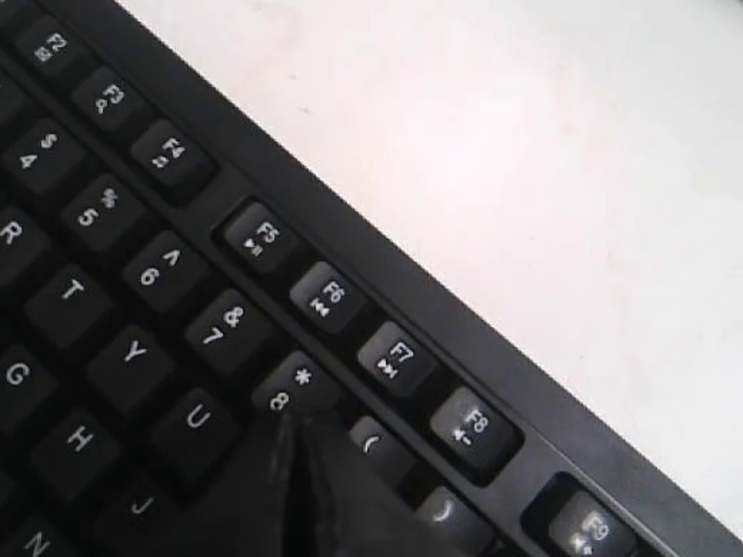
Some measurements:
The keyboard @ (x=87, y=272) is located 6.7 centimetres from the end effector's fingertips.
